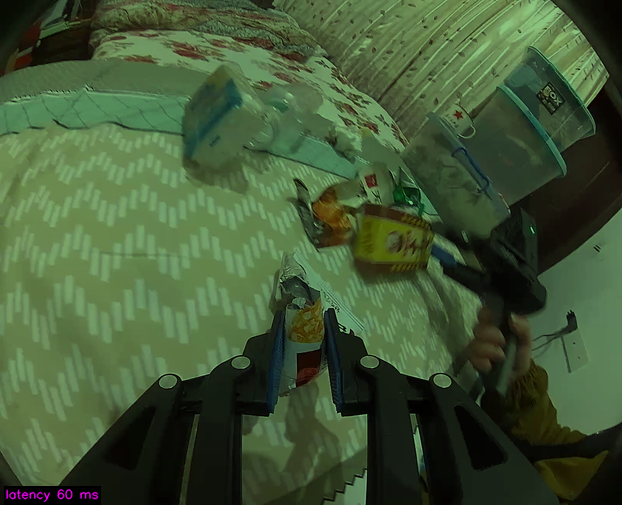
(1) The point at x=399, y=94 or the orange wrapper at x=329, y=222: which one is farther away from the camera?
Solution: The point at x=399, y=94
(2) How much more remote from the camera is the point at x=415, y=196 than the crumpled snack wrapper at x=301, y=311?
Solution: 0.161 metres
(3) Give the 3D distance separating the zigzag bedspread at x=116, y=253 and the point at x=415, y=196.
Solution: 0.301 metres
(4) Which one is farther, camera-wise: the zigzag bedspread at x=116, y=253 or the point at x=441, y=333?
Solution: The point at x=441, y=333
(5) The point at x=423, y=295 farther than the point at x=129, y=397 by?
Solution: 0.196 metres
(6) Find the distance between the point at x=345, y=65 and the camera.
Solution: 1.229 metres
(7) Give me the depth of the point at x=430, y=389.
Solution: 0.064 metres
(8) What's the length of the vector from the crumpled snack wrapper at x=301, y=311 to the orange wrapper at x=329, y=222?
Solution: 0.114 metres
